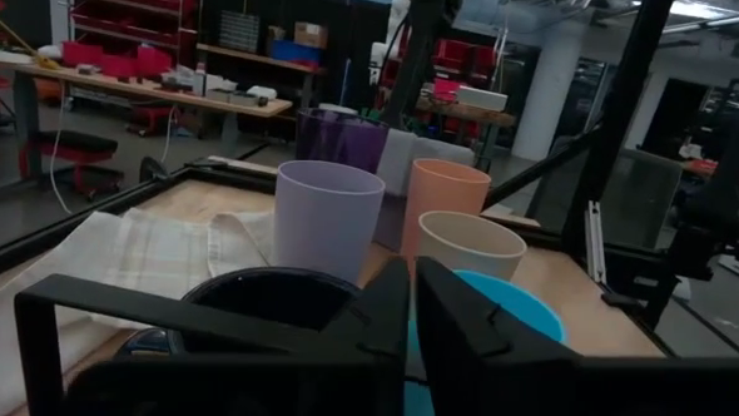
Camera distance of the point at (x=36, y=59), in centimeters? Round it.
236 cm or so.
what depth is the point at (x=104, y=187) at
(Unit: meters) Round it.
Roughly 2.90 m.
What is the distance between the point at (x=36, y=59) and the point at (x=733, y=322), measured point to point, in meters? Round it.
About 4.64 m, straight-line.
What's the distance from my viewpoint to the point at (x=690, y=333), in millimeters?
I'd say 2381 mm.
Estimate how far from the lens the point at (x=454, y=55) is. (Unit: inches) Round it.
Its depth is about 158 in.
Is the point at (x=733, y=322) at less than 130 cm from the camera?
nope
